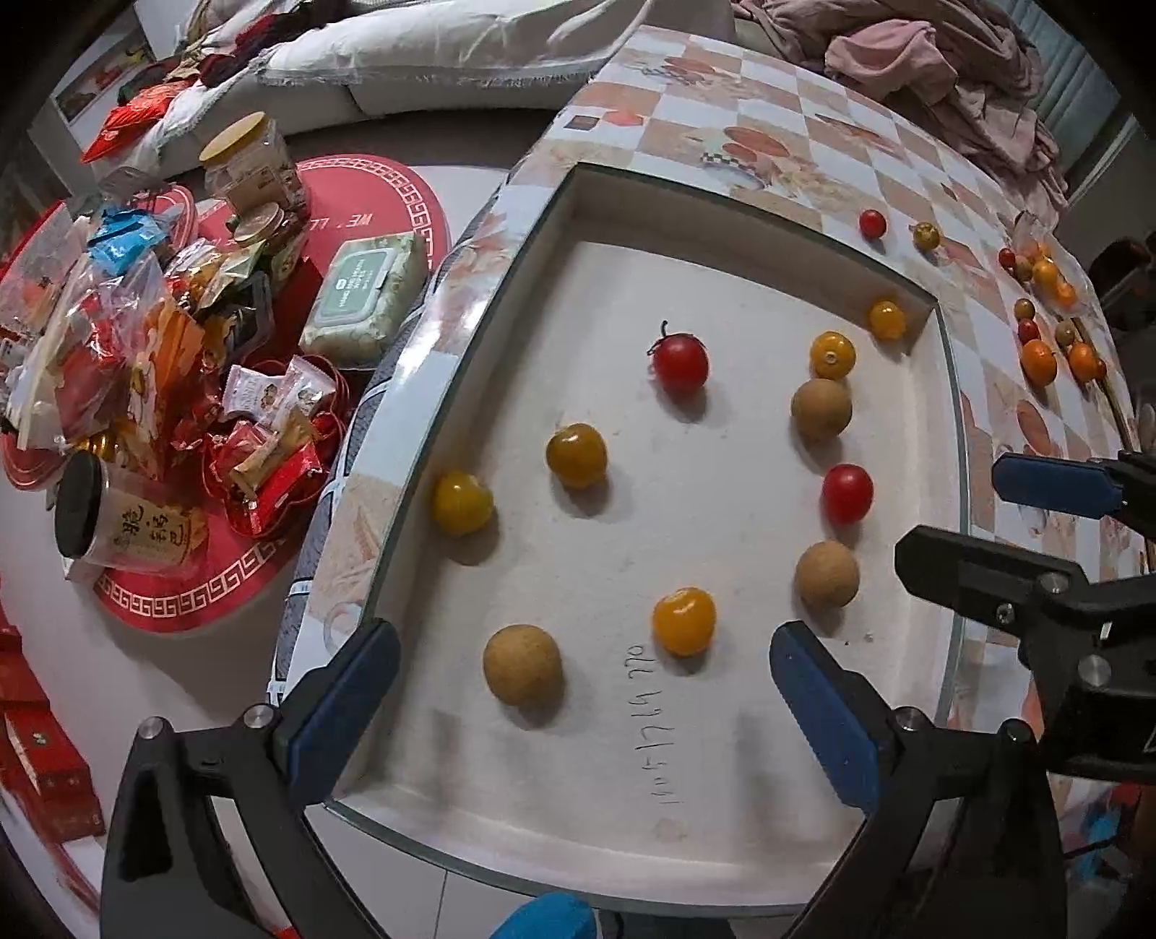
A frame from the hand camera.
The real-world width of the stemmed red cherry tomato at column 680, row 353 is close to 1.0 in.
The camera is separated from the stemmed red cherry tomato at column 680, row 353 by 6.3 in.
The segment joining the shallow white tray at column 672, row 787 and the stemmed red cherry tomato at column 680, row 353 has a length of 6.4 in.
The rough tan round fruit at column 519, row 660 has a depth from the camera of 4.9 in.
